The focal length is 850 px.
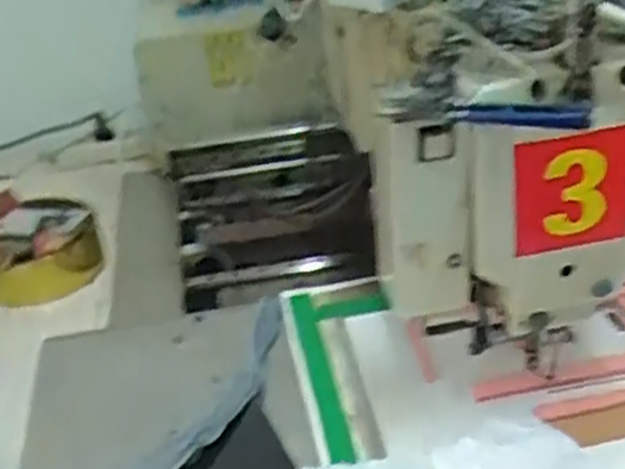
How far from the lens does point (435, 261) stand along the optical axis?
48.4 cm

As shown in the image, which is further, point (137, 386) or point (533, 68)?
point (137, 386)

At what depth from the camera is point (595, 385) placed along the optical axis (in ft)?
1.940

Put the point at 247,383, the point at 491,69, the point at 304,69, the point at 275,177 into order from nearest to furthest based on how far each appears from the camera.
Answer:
the point at 491,69 < the point at 247,383 < the point at 304,69 < the point at 275,177

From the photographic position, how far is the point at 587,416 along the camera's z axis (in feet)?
1.845

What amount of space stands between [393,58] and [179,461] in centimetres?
29.5

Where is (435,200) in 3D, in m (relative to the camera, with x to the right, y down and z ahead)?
(0.067, -0.018, 0.463)

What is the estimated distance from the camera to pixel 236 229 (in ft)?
2.835

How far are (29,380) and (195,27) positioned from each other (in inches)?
17.00

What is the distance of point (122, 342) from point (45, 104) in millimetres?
668

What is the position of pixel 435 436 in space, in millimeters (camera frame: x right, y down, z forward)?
(81, 134, 564)

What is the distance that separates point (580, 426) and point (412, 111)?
25.2 cm

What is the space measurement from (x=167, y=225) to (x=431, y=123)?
46.7 cm

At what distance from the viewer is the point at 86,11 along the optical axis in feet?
3.689

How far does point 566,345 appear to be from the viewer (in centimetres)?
61.8

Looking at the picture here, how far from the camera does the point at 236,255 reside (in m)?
0.838

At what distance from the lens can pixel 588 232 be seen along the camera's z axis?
1.579 feet

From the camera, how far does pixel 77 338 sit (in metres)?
0.690

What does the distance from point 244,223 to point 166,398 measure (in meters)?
0.288

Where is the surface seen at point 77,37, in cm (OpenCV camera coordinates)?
(-31.6, -26.6, 116.0)

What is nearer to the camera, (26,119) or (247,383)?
(247,383)

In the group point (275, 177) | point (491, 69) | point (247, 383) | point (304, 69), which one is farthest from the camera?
point (275, 177)

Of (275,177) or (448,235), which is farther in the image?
(275,177)
